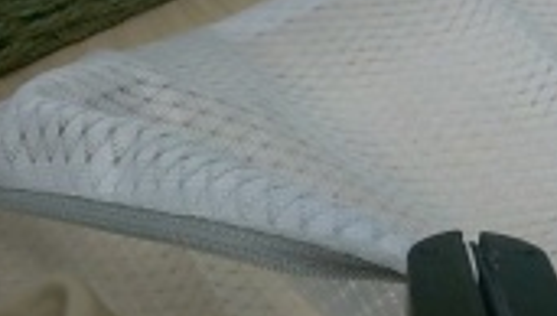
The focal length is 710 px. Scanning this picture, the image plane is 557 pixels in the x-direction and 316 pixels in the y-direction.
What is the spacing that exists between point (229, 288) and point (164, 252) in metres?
0.026

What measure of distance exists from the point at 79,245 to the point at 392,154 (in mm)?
107

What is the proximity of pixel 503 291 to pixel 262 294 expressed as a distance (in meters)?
0.142

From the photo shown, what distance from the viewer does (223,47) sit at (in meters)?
0.284

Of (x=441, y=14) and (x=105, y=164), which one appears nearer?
(x=105, y=164)

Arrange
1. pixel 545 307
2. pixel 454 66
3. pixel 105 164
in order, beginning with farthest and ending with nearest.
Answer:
pixel 454 66 → pixel 105 164 → pixel 545 307

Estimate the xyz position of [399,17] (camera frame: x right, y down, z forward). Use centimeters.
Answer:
(4.9, -5.5, 28.6)

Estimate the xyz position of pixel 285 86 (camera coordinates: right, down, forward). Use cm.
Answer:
(0.4, -2.6, 26.9)

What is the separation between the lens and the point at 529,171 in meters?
0.236

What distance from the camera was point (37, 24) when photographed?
282 millimetres

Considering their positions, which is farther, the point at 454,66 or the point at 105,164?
the point at 454,66

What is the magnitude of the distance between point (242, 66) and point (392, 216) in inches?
3.37

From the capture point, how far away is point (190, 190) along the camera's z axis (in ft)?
0.549

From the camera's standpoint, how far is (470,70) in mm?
266

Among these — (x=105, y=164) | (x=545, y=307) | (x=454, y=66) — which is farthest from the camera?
(x=454, y=66)

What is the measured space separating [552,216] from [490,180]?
0.080ft

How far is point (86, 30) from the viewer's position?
294 millimetres

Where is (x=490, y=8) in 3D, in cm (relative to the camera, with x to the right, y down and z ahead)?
(8.5, -6.1, 28.4)

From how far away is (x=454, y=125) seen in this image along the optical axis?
251 mm

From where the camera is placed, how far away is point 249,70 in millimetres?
275

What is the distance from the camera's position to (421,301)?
8.5 centimetres
